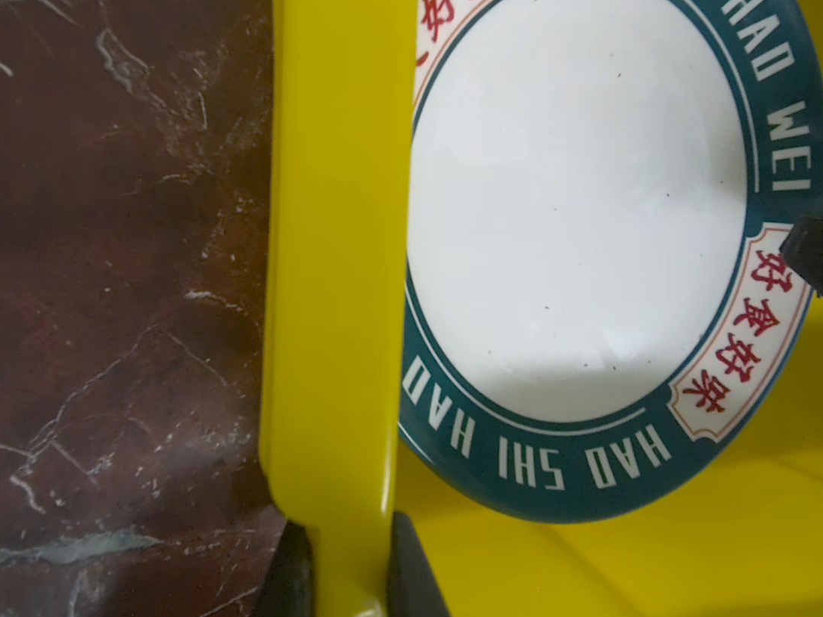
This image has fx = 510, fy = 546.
| fingertip advance needed to reach the plate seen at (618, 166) (cm) | 11.4 |
| lateral correction for the plate (cm; use signs: + is left) | -10.0 |
